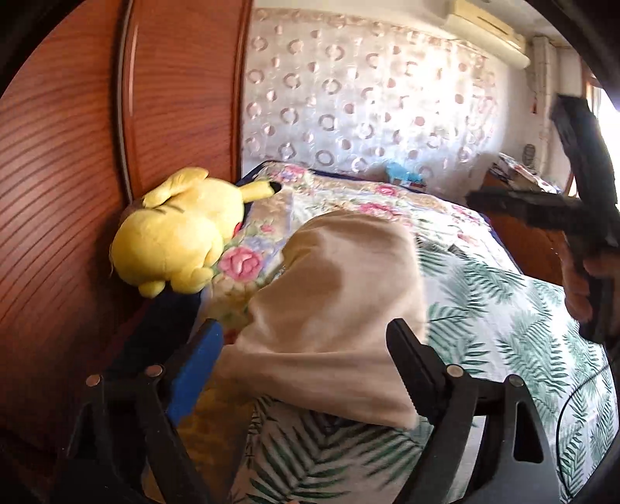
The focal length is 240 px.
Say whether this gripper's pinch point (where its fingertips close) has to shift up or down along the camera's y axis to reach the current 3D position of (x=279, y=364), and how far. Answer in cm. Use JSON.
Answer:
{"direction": "down", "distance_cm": 4.1}

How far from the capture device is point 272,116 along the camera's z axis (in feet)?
5.743

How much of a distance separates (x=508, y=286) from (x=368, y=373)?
0.331 meters

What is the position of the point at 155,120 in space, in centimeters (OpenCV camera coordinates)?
(-40.9, -38.5, 48.2)

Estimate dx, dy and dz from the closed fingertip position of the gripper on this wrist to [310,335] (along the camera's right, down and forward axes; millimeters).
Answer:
(5, 24, 49)

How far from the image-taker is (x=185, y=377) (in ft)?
0.241

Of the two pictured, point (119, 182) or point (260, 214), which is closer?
point (119, 182)

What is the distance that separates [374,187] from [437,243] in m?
0.535

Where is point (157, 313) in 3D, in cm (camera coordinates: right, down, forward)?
(-33.8, 12.3, 46.8)

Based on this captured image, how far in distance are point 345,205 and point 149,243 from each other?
2.905 feet

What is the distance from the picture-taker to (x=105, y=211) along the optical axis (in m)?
0.422

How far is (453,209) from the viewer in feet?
4.109

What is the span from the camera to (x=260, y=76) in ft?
5.021

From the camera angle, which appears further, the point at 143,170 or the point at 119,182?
the point at 143,170

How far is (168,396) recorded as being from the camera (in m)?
0.063

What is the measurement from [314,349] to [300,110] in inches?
79.04

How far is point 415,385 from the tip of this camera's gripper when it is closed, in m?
0.070

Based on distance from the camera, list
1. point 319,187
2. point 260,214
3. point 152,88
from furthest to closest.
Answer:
point 319,187, point 260,214, point 152,88

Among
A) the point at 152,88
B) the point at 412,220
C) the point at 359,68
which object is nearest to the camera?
the point at 152,88

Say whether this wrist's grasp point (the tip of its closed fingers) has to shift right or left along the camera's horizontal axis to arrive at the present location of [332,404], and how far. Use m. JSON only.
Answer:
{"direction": "right", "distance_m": 0.020}

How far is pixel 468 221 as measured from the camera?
1180mm

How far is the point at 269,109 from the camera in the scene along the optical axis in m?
1.721

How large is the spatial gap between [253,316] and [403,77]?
2.103 meters

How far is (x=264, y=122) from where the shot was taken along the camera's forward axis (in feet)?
5.878

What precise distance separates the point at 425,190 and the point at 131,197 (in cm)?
195.2

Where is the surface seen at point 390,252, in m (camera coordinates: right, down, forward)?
(0.089, -0.008, 0.238)

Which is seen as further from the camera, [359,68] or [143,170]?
[359,68]
